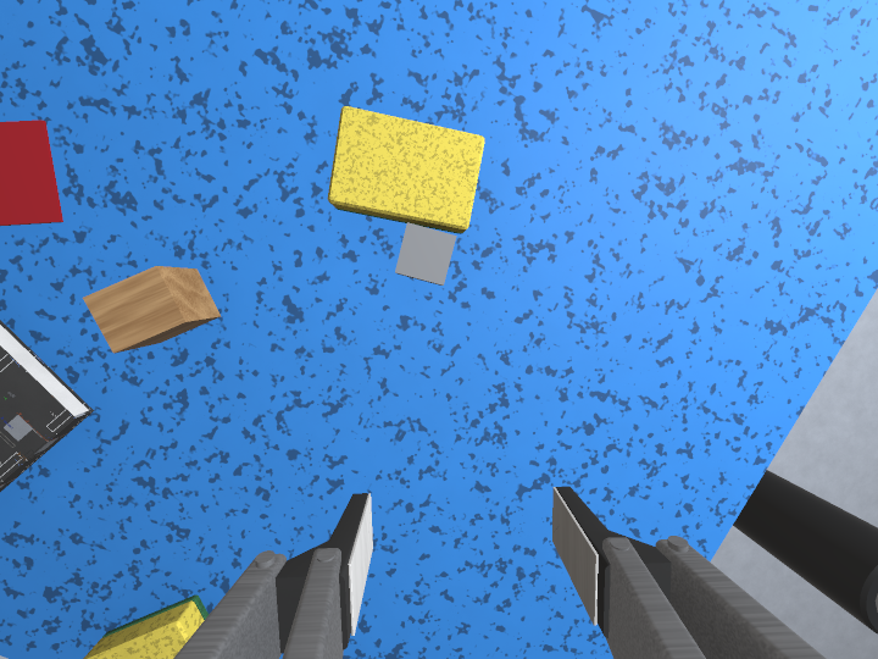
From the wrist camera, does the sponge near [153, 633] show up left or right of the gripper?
left
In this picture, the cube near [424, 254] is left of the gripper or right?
left
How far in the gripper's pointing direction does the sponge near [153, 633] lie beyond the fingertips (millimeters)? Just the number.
170
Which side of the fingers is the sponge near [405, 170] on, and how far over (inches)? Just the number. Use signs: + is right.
-1.1
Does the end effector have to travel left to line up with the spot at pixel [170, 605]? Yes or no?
yes
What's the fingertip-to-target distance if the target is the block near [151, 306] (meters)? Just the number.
0.259
